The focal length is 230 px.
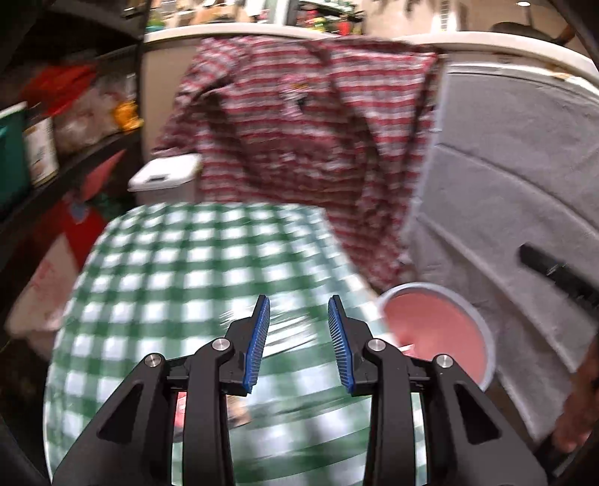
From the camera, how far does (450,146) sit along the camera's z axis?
40.4 centimetres

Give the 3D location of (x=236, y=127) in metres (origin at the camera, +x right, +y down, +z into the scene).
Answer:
(-0.209, -0.380, 0.667)

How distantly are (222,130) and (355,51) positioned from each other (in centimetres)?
49.4

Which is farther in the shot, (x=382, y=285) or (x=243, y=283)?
(x=382, y=285)

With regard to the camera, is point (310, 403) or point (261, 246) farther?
point (261, 246)

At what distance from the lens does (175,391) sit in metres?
0.06

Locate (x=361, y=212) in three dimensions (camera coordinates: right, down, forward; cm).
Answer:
(18.0, -9.2, 66.1)

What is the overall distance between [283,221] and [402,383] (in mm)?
419

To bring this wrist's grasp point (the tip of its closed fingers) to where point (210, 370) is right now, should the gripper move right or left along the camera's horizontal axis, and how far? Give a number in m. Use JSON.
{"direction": "left", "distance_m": 0.028}

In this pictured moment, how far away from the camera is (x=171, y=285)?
289mm

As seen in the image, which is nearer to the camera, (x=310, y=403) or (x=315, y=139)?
(x=310, y=403)

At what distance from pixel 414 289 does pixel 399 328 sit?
10.7 cm

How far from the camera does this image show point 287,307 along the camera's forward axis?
0.960ft

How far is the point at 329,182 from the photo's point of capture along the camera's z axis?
2.282 ft

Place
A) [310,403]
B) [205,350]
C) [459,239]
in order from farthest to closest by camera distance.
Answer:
[459,239]
[310,403]
[205,350]

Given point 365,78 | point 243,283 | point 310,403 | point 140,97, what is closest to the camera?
point 310,403

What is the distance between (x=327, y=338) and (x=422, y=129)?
53.9 centimetres

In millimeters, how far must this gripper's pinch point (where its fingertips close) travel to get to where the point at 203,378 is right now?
79

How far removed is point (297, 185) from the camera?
75.4cm

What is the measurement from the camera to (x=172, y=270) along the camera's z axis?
0.31m

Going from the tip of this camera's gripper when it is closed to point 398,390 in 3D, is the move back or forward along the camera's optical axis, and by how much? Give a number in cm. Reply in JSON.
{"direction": "back", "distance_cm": 7.7}

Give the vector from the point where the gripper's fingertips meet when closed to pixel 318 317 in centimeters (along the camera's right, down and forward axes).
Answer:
(2.3, 6.1, 15.4)

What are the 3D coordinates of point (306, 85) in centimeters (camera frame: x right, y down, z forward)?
(1.7, -46.4, 56.2)

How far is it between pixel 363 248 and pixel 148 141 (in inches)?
33.88

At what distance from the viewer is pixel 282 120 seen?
2.121 feet

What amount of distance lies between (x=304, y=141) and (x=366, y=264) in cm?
45.5

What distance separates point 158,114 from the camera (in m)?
0.59
